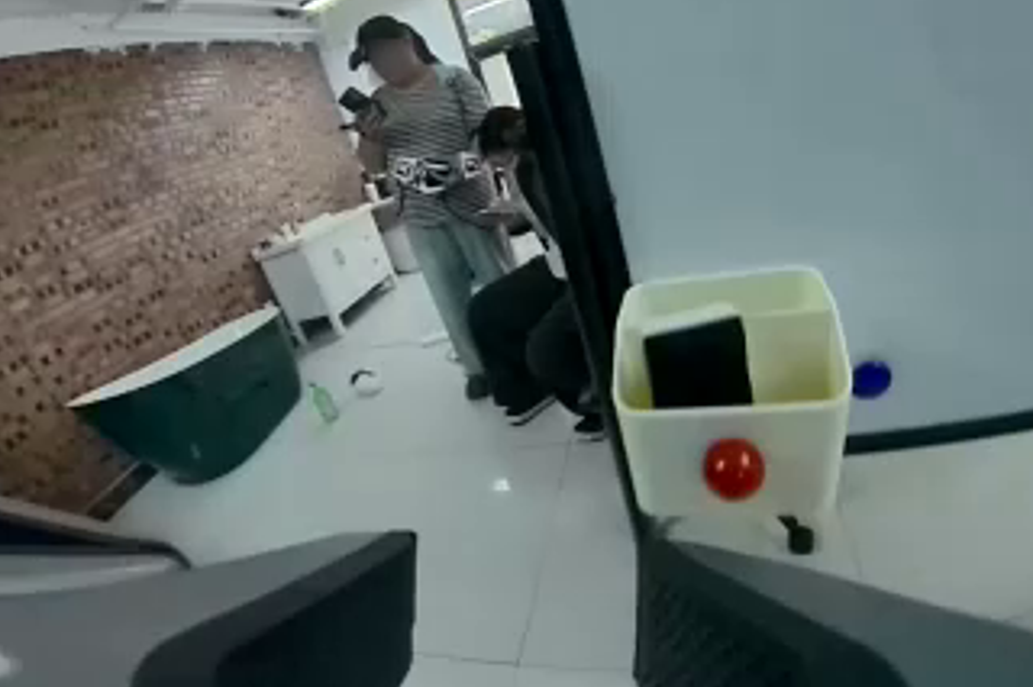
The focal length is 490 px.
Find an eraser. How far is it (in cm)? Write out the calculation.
Pixel: (698, 362)
Edges: (647, 364), (747, 356)
Size in pixels = sqrt((747 - 647)^2 + (364 - 356)^2) = 100 px
Real size: about 5.6 cm
Distance from the camera = focal length * real size / size in pixels = 490 * 5.6 / 100 = 27.4 cm
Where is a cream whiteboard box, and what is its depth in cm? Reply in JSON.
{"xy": [798, 424], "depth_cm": 20.7}
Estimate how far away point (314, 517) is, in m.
1.649
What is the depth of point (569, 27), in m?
0.248
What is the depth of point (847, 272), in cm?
25.5
